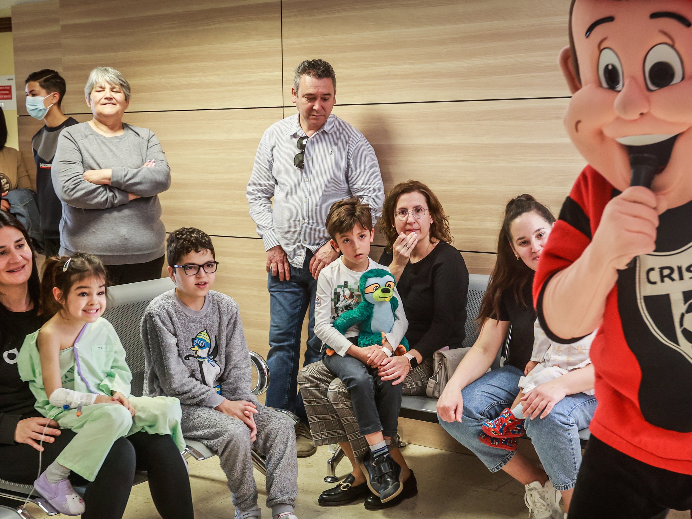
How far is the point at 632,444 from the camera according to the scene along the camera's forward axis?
1.29 metres

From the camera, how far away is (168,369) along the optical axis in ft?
8.68

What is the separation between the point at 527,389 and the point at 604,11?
167cm

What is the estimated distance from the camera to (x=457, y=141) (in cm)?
347

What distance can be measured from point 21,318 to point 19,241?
0.74ft

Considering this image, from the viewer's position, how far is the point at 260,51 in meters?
4.03

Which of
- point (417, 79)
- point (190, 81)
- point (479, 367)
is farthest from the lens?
point (190, 81)

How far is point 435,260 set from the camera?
3.22 m

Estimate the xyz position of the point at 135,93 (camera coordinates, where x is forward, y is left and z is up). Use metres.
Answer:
(4.52, 1.15, 0.91)

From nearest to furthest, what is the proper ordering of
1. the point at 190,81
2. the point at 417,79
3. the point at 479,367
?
the point at 479,367, the point at 417,79, the point at 190,81

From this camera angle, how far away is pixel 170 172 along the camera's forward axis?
13.3 ft

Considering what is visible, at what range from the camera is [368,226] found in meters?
3.13

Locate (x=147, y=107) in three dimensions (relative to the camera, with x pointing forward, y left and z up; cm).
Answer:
(448, 108, 82)

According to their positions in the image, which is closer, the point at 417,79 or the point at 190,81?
the point at 417,79

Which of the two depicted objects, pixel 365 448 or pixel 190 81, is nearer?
pixel 365 448

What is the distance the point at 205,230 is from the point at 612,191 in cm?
326

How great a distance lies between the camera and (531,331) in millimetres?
2894

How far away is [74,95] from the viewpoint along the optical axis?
4.73 meters

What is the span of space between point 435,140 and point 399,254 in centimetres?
58

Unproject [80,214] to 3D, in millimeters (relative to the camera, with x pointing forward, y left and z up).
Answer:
(3668, 1184, 201)

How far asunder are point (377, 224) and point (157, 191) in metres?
1.01

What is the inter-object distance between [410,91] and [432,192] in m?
0.53

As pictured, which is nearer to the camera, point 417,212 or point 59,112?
point 417,212
